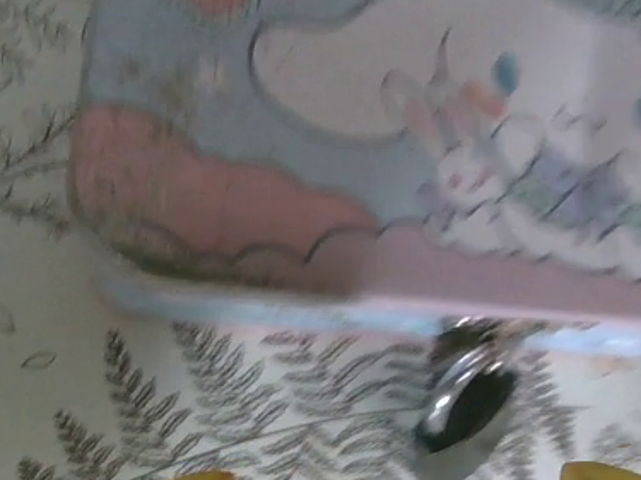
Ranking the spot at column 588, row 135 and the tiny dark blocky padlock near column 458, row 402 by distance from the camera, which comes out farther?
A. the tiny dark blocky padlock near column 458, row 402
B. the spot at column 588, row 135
A. the tiny dark blocky padlock near column 458, row 402
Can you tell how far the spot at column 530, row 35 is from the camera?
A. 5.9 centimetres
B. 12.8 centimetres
B. 12.8 centimetres
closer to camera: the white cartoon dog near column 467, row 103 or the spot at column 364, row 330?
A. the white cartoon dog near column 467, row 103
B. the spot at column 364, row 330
A. the white cartoon dog near column 467, row 103
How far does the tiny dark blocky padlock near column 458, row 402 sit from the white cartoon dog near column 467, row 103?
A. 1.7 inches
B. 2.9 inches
B. 2.9 inches
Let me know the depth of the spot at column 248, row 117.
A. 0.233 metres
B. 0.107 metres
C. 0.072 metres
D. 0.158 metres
B. 0.107 metres
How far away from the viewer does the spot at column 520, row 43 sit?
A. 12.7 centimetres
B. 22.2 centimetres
A. 12.7 centimetres
